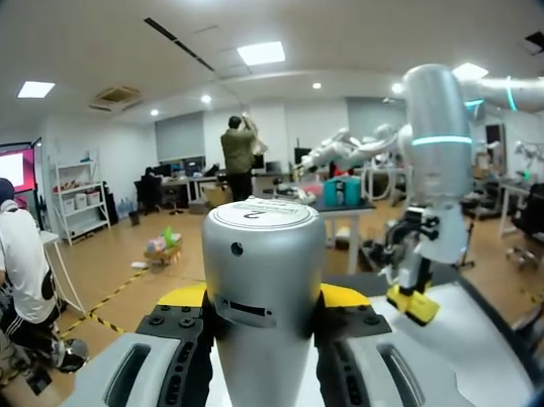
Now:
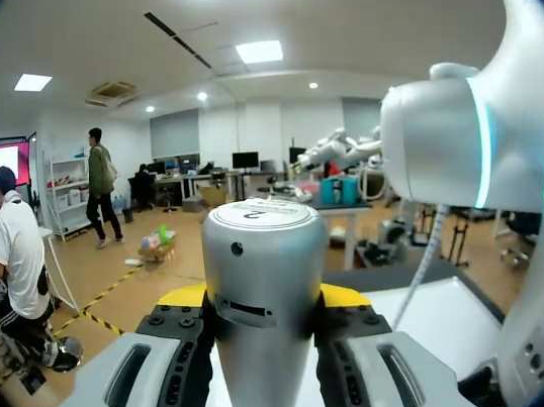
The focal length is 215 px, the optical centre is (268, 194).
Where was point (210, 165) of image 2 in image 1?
[216, 167]
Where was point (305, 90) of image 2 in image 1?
[309, 90]
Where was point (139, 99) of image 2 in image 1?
[143, 103]
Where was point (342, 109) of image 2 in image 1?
[346, 109]
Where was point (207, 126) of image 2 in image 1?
[212, 128]
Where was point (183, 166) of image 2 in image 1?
[189, 168]
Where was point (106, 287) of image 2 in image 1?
[113, 290]
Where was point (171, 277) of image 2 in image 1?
[177, 279]
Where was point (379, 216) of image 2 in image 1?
[385, 216]
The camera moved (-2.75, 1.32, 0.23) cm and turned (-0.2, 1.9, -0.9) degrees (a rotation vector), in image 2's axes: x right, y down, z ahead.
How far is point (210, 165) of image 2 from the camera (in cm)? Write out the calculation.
In image 1: (216, 167)
Lens distortion: small
Corrected for the turn = (216, 167) rotated by (0.2, -1.9, 0.9) degrees = (209, 165)
Shift in x = 209 − 210 = -1 px, too small to triangulate
Estimated depth ≈ 493.4 cm
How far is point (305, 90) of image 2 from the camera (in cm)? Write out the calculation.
In image 1: (309, 90)
Lens distortion: too large to triangulate
Estimated depth ≈ 420.5 cm
